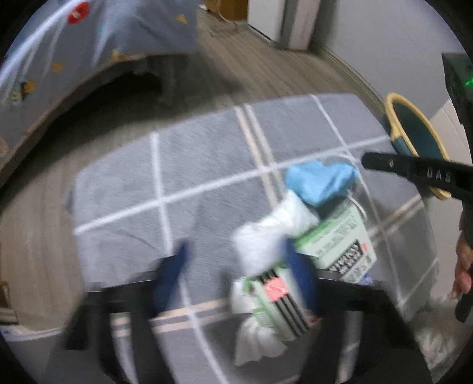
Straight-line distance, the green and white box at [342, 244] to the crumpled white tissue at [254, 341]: 0.13 metres.
